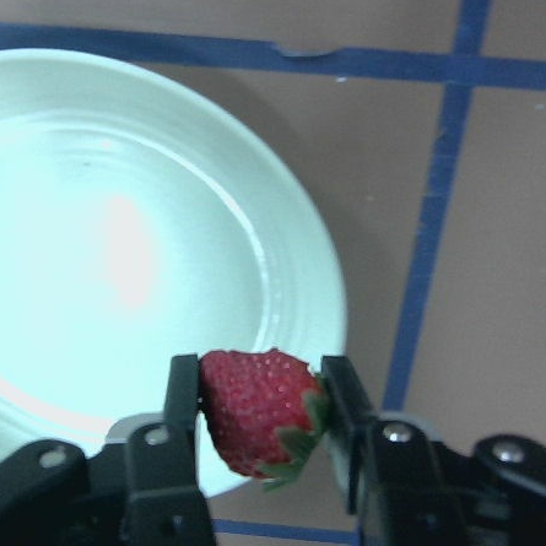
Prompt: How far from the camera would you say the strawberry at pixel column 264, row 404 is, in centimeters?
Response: 13.9 cm

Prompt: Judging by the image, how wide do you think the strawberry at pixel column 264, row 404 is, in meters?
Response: 0.029 m

